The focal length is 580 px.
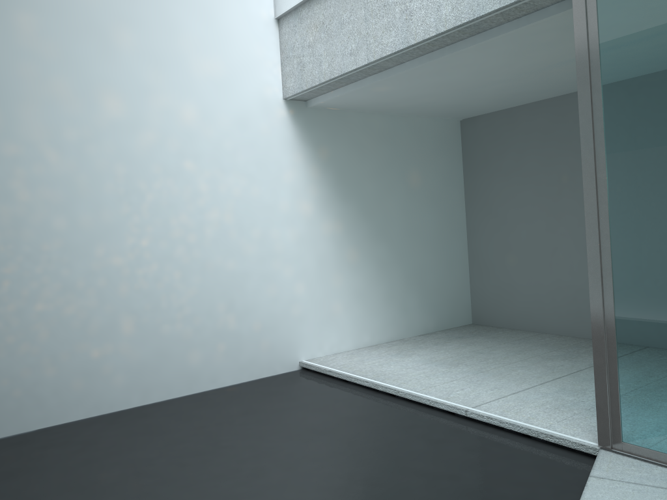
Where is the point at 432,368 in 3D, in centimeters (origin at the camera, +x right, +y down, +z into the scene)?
(70, 97, 405)

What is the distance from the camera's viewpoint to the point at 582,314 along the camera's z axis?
185 inches

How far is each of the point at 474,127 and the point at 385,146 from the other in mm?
1020

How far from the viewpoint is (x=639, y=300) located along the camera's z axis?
7.74 feet

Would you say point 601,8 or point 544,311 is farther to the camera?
point 544,311

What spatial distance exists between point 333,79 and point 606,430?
8.78 feet

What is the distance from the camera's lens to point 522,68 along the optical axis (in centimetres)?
380

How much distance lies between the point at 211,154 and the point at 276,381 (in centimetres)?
170

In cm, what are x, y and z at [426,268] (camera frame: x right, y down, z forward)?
(86, 36, 533)

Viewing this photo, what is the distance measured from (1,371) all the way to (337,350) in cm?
240

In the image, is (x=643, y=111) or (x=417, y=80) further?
(x=417, y=80)

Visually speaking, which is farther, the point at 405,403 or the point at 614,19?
the point at 405,403

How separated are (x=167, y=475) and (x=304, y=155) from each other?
8.68 feet

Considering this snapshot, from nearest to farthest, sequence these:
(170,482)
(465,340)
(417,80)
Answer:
(170,482), (417,80), (465,340)

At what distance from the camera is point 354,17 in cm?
372

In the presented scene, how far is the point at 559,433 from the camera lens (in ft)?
8.86

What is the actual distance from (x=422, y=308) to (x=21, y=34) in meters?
3.75

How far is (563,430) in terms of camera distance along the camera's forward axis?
275 cm

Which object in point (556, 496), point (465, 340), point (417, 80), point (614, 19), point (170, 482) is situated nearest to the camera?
point (556, 496)

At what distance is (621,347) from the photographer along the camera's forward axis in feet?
7.98

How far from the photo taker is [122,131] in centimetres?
376

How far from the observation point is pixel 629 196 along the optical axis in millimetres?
2373

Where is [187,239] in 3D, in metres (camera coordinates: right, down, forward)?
(-1.01, 0.07, 4.00)
